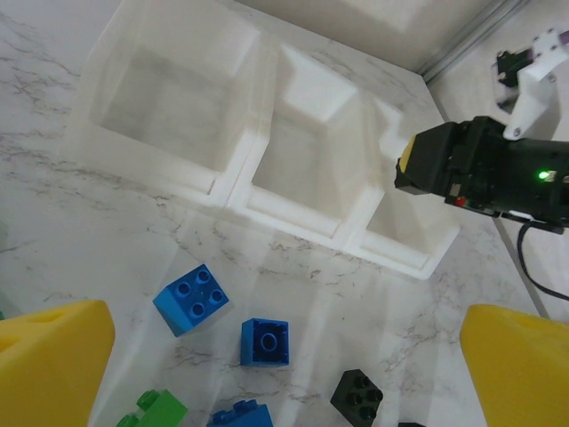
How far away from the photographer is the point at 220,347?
0.261 meters

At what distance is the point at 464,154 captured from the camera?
0.258 metres

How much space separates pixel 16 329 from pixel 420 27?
2.430 feet

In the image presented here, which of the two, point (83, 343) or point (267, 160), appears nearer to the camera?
point (83, 343)

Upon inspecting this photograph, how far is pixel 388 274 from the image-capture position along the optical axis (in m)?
0.395

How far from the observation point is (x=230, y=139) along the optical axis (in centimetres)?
29.6

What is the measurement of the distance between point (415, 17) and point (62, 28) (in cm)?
56.1

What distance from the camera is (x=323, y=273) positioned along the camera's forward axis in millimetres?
344

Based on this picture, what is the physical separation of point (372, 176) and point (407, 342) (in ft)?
0.596

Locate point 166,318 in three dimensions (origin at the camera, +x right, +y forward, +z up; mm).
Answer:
(-82, 243, -74)

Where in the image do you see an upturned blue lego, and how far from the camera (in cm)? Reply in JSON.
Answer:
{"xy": [265, 342], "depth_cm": 26.3}

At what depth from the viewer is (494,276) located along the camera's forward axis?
0.518 metres

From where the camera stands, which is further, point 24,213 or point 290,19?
point 290,19

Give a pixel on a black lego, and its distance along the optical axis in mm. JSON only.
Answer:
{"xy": [357, 397], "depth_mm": 280}

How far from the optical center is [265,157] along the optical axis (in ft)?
1.214

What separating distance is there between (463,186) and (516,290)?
389mm

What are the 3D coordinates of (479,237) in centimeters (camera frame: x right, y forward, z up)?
(31.0, 54.7, -4.0)

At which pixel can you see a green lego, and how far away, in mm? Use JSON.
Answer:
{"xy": [153, 411], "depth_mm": 194}

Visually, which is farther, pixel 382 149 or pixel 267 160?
pixel 382 149

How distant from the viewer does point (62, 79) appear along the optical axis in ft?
0.949
